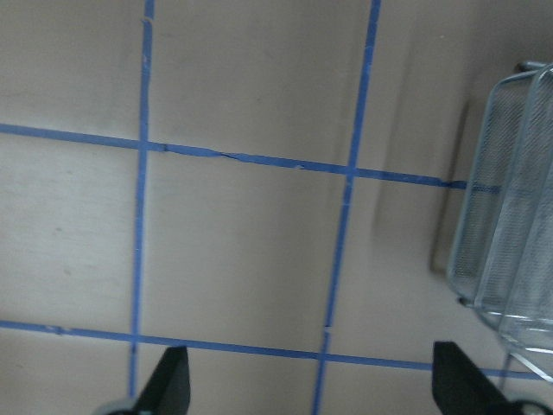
1. Please tell me the depth of the surface at [346, 295] as seen from the camera. [inches] Tell me briefly.
The distance between the lens and the surface at [346, 295] is 19.5 inches.
2. Please tell me the depth of the surface at [216, 37] as seen from the camera. [inches] Tell me briefly.
The distance between the lens and the surface at [216, 37] is 16.9 inches.
3. Please tell me the depth of the surface at [281, 119] as seen from the camera. [inches] Tell me briefly.
The distance between the lens and the surface at [281, 119] is 17.6 inches.
4. Please tell me the depth of the surface at [103, 288] as seen from the camera. [inches] Tell me briefly.
The distance between the lens and the surface at [103, 288] is 19.1 inches.
5. Please tell me the depth of the surface at [19, 91] as seen from the camera. [inches] Tell me briefly.
The distance between the lens and the surface at [19, 91] is 17.1 inches.
6. Please tell me the depth of the surface at [493, 166] as seen from the camera. [inches] Tell me briefly.
The distance between the lens and the surface at [493, 166] is 17.9 inches.
